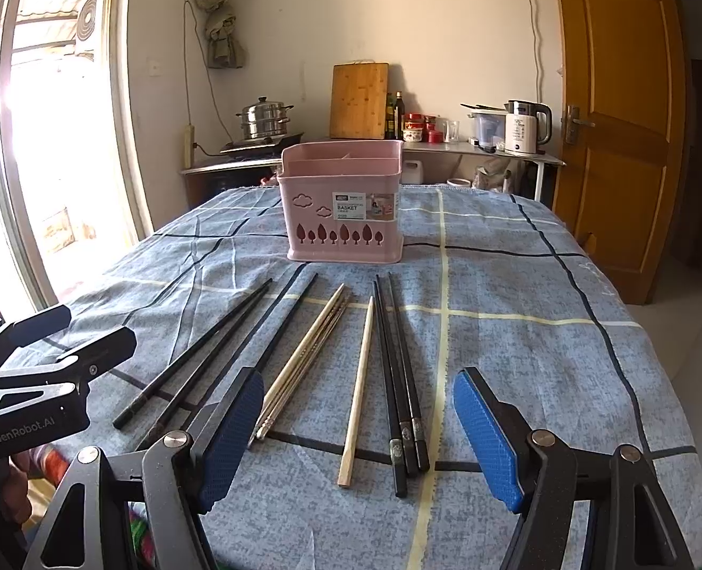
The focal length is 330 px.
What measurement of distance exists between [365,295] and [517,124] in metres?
1.196

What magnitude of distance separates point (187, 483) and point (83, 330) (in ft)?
1.224

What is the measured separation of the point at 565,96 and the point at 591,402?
4.745 feet

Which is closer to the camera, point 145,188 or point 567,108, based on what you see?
point 567,108

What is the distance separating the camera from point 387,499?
152 mm

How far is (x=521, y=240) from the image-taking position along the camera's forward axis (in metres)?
0.434

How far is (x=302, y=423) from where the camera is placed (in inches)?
8.05

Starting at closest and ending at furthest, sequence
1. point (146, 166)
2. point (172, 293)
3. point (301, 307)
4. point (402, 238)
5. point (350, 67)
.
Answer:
1. point (301, 307)
2. point (172, 293)
3. point (402, 238)
4. point (146, 166)
5. point (350, 67)

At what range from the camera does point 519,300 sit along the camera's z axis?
1.000 feet

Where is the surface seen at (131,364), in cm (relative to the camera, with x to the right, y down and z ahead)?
(-20.6, 7.3, 25.0)

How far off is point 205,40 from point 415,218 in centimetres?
181.9

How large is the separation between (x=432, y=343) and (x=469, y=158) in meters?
1.609

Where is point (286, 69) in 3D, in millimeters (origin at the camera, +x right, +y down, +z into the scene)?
(-379, -1255, 1576)

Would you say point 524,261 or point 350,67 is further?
point 350,67

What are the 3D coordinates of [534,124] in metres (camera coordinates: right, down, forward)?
(0.741, -0.656, 1.059)

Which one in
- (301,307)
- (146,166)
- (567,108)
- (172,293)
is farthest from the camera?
(146,166)

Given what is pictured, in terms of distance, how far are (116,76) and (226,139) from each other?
86.0 cm

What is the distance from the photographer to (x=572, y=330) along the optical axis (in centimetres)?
25.4

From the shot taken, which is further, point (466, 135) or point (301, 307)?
point (466, 135)

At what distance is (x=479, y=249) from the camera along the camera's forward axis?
0.414 meters

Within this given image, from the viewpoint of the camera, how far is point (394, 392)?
22.0cm

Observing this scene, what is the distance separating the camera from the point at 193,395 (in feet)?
0.741

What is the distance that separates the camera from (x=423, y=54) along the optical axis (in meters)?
1.381
